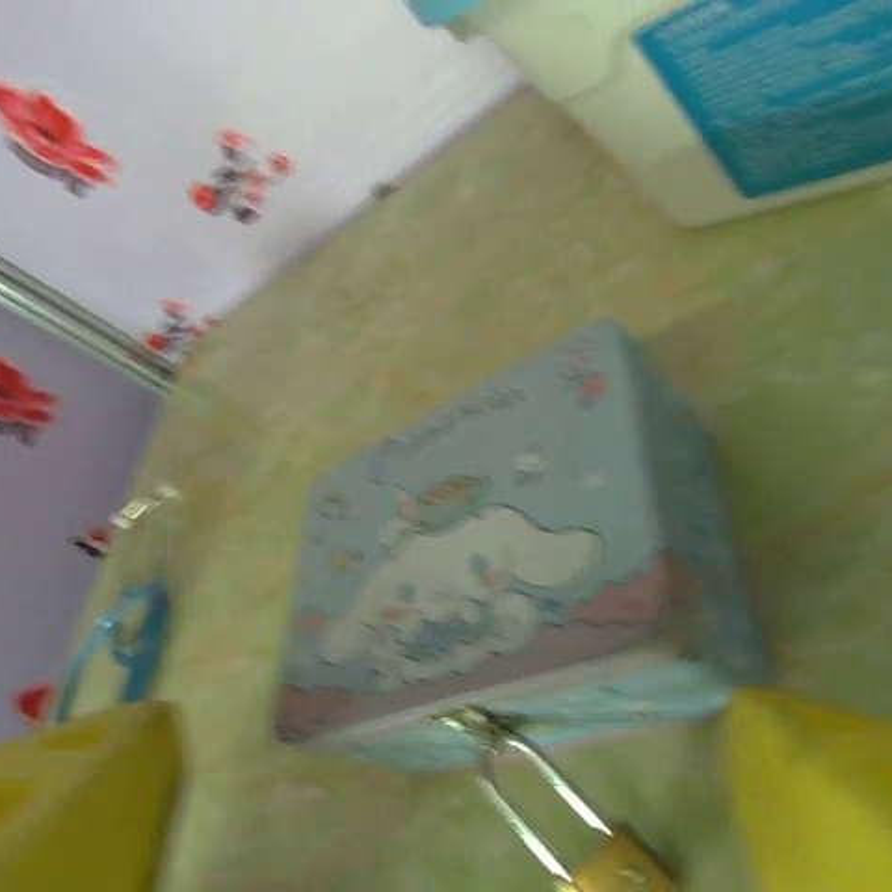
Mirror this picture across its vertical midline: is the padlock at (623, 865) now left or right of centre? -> Left
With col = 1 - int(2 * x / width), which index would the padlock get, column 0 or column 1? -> Column 0
